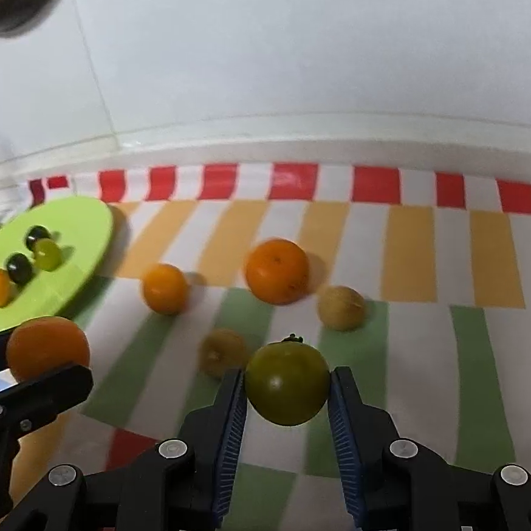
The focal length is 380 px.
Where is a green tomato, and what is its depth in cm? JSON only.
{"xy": [286, 384], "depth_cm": 11.1}
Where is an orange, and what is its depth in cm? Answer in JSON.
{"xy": [48, 347], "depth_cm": 13.3}
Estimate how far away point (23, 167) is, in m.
0.411
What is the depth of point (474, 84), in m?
0.262
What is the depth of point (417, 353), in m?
0.201
